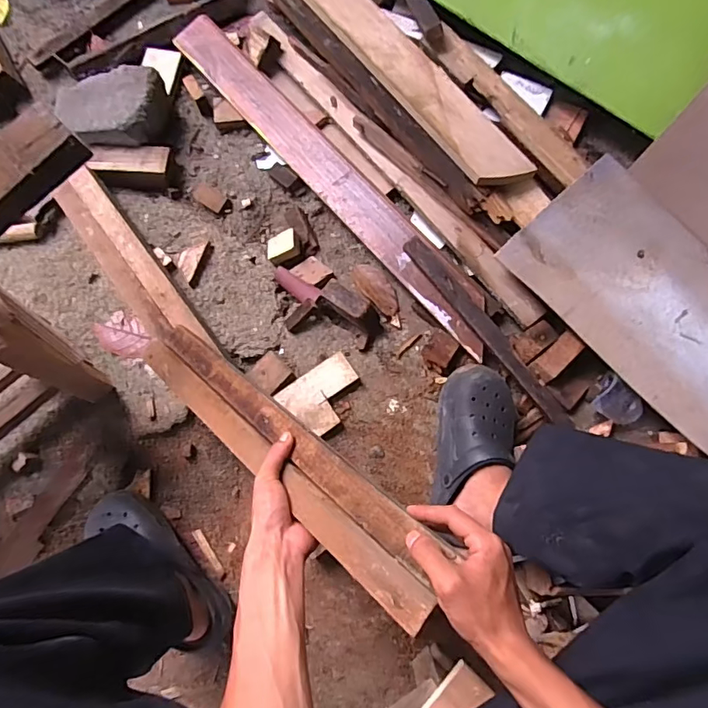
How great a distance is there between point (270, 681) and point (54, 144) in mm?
549

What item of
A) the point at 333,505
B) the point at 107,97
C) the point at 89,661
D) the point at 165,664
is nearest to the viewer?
the point at 89,661

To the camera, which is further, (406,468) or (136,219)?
(136,219)

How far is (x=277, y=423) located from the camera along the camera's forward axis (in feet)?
1.917

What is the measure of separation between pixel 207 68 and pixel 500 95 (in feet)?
1.885

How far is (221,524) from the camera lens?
2.701 feet

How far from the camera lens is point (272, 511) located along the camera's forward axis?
1.631ft

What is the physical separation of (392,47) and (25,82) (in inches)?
30.47

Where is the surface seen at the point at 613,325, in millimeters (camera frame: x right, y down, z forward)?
(411, -45, 789)

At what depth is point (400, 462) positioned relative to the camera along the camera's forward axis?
32.01 inches

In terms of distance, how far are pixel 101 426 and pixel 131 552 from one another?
0.292 metres

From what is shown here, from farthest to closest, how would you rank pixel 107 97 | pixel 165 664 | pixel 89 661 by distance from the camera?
pixel 107 97 > pixel 165 664 > pixel 89 661

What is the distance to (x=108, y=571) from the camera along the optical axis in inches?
22.26

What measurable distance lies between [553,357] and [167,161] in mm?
781

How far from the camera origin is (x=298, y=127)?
945 mm

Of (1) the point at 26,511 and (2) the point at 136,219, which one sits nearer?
(1) the point at 26,511

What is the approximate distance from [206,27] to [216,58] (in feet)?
0.250

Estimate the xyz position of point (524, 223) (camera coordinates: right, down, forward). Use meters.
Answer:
(0.290, -0.220, 0.851)

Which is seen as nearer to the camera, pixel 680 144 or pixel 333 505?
pixel 333 505

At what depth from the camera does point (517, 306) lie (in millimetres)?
837

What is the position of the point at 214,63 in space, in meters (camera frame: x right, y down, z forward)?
(-0.278, -0.578, 1.018)

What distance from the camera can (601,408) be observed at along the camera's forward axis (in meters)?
0.785

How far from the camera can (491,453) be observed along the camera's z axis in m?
0.713
